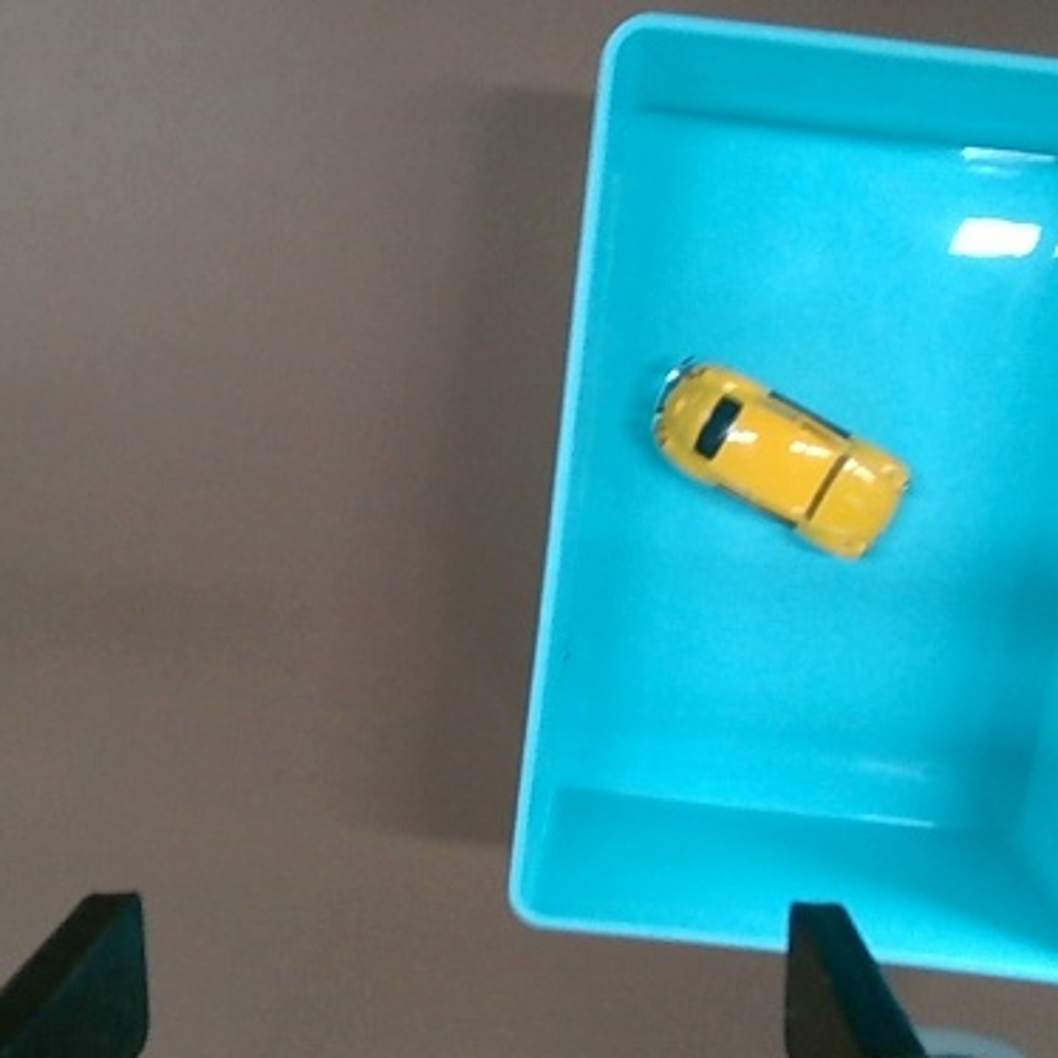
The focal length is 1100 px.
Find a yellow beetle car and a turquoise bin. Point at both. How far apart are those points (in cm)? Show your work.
Yellow beetle car: at (776, 459), depth ≈ 43.4 cm
Turquoise bin: at (824, 872), depth ≈ 45.7 cm
Difference across the image ≈ 17.3 cm
Depth difference = 45.7 - 43.4 = 2.3 cm
Distance = √(difference across the image² + depth difference²) = √(17.3² + 2.3²) = 17.5 cm
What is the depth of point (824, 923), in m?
0.138
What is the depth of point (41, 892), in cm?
52.4
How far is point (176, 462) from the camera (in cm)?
48.1
